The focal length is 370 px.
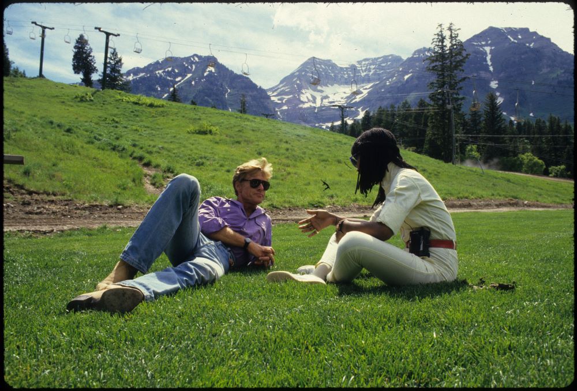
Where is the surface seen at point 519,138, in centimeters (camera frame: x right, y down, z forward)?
(4998, -1232, 7938)

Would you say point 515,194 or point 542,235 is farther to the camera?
point 515,194

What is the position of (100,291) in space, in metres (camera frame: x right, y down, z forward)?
(-1.54, 0.79, 3.00)

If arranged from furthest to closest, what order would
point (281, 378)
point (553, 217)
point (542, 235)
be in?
point (553, 217) → point (542, 235) → point (281, 378)

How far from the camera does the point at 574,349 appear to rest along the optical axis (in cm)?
214

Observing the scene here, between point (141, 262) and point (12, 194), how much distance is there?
1420cm

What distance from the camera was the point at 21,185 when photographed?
579 inches

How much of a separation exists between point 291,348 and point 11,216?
14205 millimetres

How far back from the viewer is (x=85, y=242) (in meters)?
9.58

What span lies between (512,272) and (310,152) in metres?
26.3

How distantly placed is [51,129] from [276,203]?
1514 centimetres

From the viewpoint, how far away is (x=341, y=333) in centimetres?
252

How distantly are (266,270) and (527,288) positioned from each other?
298cm

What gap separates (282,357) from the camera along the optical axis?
2.18 m

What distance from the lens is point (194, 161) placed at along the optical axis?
23.6 metres

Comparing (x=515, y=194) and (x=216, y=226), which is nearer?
(x=216, y=226)

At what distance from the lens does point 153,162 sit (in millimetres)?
21312

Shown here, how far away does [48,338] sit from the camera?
2445mm

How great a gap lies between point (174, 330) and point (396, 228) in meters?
2.06

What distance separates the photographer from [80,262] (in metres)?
5.90

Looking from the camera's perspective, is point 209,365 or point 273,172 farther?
point 273,172

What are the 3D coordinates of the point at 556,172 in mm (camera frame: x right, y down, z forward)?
(44865, -3815, 61281)

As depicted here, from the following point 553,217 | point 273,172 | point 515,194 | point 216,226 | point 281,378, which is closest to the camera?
point 281,378
